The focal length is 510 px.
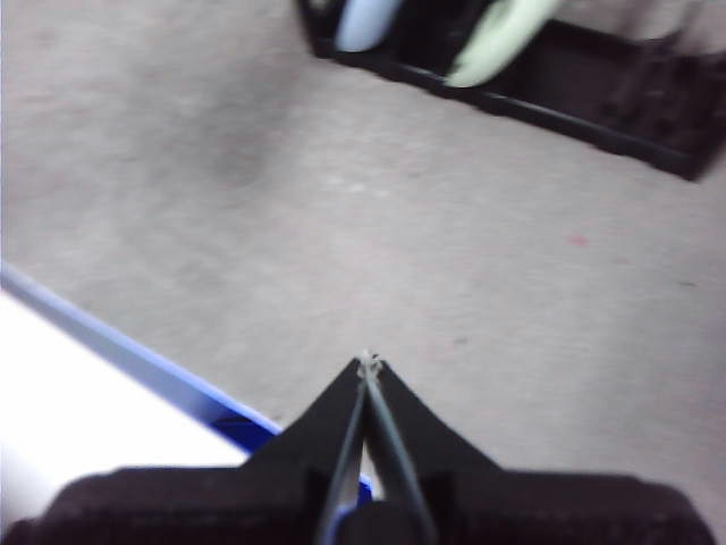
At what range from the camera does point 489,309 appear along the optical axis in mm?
430

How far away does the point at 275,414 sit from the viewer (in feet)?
1.38

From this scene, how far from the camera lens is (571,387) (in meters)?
0.40

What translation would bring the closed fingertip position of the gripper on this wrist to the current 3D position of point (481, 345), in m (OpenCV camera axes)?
(0.089, 0.032, 0.297)

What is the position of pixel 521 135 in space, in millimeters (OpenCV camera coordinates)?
(142, -129, 487)

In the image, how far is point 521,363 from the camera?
41.1 cm

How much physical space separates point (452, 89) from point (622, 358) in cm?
29.0

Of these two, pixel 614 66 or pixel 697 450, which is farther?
pixel 614 66

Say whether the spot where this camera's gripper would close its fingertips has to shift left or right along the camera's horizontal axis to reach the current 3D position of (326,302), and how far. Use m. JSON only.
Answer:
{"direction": "left", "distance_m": 0.042}

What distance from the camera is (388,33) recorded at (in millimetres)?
507

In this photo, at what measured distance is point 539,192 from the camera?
46.3 centimetres

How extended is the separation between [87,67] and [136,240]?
0.808 ft

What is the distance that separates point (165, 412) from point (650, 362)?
39.5 centimetres

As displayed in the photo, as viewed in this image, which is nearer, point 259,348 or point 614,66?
point 259,348

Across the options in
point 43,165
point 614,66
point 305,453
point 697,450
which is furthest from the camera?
point 43,165

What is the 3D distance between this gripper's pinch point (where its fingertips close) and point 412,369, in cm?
30.3

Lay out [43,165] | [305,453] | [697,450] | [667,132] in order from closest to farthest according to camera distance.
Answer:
[305,453], [697,450], [667,132], [43,165]

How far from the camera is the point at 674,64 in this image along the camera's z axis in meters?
0.47

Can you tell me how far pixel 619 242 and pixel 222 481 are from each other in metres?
0.45

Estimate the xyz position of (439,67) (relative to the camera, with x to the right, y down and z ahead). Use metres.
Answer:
(0.067, -0.203, 0.511)

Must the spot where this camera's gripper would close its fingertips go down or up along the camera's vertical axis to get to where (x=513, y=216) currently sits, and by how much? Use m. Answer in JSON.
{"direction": "up", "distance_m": 0.079}

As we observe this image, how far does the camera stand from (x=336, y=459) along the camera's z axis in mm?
83

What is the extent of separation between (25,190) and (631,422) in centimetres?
61.1

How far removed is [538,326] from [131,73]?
0.51 m

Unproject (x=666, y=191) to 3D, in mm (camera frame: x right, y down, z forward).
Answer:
(256, -69, 448)

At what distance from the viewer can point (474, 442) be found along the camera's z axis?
1.293 ft

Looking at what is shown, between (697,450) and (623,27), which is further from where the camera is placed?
(623,27)
